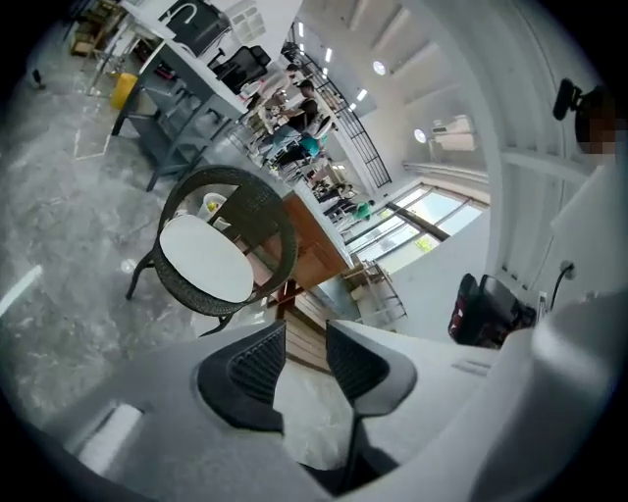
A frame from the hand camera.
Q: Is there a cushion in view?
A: yes
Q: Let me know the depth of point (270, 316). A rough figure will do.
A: 1152 millimetres.
